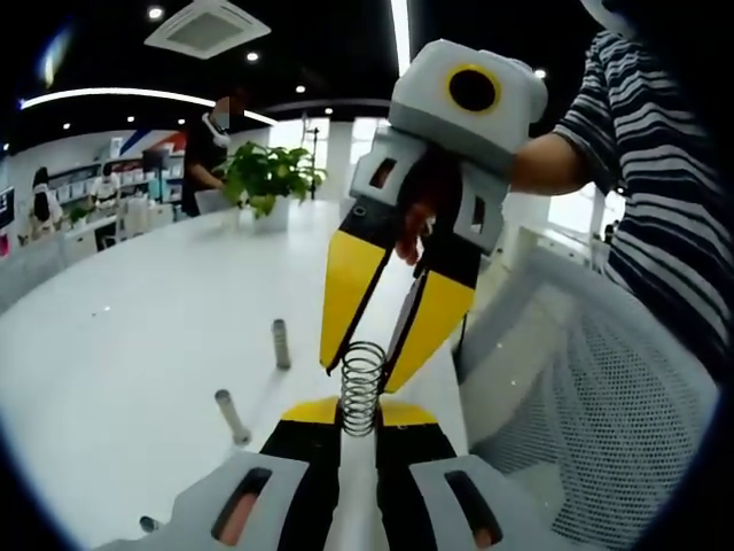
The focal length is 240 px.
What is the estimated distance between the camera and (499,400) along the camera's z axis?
0.209 metres

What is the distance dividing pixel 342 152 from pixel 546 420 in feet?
16.714

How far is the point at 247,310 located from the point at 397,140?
1.018 ft

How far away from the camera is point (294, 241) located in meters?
0.698

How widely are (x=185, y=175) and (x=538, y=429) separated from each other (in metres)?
1.781

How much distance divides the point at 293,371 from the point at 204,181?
1419 millimetres

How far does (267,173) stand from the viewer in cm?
70.7

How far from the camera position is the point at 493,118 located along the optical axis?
0.088 meters

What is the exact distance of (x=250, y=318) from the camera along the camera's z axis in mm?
312

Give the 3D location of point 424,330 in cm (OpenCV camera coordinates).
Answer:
(2.1, 1.5, 8.1)

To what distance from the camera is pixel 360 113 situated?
4028 mm

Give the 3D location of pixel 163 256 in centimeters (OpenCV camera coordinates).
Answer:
(-57.1, -8.1, 51.7)

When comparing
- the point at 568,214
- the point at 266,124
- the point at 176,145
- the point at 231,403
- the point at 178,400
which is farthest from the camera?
the point at 266,124

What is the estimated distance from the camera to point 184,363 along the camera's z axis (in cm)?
21.0

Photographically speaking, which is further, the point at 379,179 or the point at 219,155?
the point at 219,155

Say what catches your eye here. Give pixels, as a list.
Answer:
- little stub (147, 525)

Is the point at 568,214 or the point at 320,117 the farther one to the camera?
the point at 320,117

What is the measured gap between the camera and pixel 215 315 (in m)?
0.307
